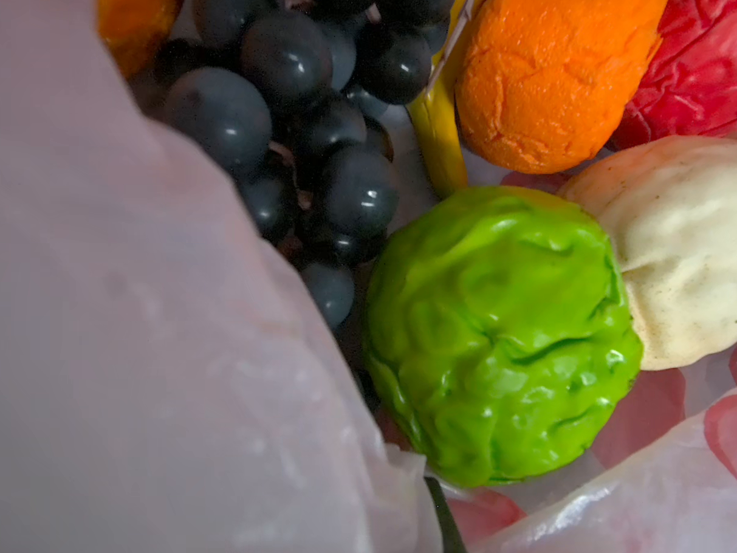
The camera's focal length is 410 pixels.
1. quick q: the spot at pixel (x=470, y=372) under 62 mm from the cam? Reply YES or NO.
NO
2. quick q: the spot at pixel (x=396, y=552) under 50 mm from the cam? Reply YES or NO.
NO
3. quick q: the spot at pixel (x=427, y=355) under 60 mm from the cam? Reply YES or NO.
NO
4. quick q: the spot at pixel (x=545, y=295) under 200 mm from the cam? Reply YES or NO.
YES
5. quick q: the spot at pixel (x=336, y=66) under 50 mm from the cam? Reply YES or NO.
NO
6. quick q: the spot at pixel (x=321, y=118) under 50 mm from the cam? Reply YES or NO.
NO
